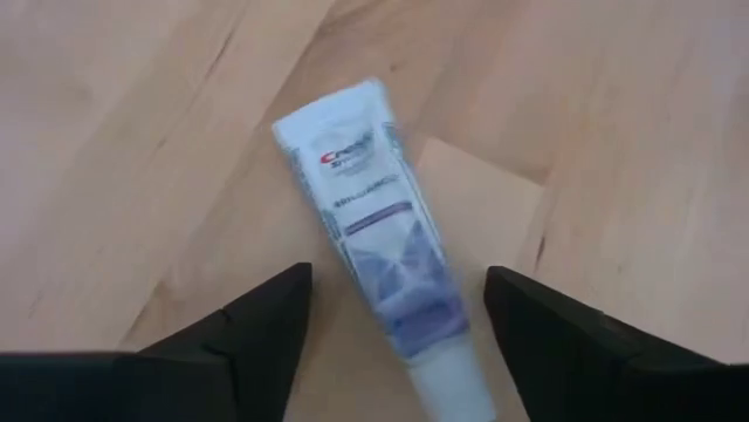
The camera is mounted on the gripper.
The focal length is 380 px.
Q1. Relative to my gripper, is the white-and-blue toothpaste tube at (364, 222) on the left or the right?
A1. Left

